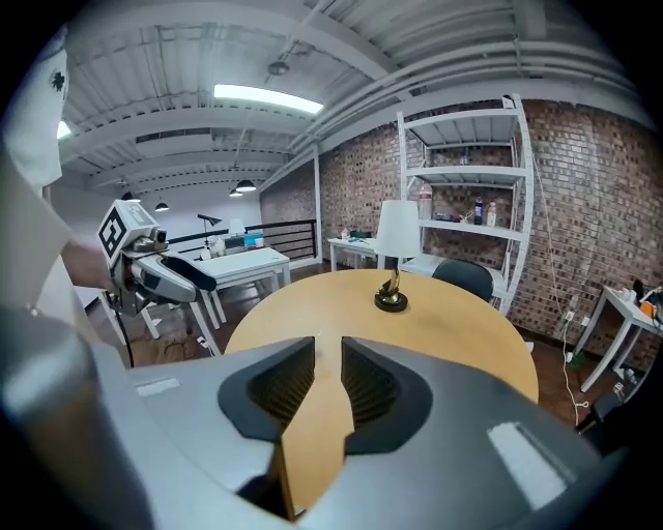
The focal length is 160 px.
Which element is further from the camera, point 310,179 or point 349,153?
point 310,179

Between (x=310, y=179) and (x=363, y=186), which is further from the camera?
(x=310, y=179)

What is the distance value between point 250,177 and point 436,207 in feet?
20.847

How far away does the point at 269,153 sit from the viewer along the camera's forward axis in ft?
12.192

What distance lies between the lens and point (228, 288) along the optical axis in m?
2.474

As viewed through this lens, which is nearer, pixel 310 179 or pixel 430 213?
pixel 430 213

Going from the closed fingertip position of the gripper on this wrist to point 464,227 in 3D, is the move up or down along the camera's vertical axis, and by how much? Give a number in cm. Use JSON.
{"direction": "up", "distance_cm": 30.9}

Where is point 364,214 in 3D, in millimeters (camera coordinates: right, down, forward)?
(554, -774, 2462)

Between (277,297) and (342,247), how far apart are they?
1341 mm

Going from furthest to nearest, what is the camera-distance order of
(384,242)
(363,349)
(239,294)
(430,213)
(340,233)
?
1. (340,233)
2. (239,294)
3. (430,213)
4. (384,242)
5. (363,349)

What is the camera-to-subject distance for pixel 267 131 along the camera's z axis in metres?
2.653

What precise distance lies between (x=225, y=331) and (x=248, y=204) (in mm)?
5943

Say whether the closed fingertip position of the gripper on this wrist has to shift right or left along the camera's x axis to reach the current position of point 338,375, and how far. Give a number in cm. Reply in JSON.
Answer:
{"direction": "right", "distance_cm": 2.5}

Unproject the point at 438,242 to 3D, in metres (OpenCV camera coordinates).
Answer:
(1.303, -0.231, 1.646)

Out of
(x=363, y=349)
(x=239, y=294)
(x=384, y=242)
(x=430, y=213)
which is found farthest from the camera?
(x=239, y=294)

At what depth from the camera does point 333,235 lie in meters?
3.185

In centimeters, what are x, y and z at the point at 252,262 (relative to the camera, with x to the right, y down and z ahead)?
(-62.4, 0.4, 116.9)

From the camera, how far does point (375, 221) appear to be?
2.316 m

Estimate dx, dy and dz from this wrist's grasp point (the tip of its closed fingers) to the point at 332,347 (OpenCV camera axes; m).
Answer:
(0.012, 0.184, 0.292)

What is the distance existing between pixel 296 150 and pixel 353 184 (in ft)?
6.098

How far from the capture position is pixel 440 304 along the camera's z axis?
1.747 ft

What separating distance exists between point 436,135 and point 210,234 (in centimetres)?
315.7

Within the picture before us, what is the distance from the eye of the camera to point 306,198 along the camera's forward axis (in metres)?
3.700

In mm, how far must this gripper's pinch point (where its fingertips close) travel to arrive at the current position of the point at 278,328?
439

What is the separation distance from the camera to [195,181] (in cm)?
406.8

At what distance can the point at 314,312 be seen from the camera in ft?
1.847

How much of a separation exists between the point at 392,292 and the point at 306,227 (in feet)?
11.187
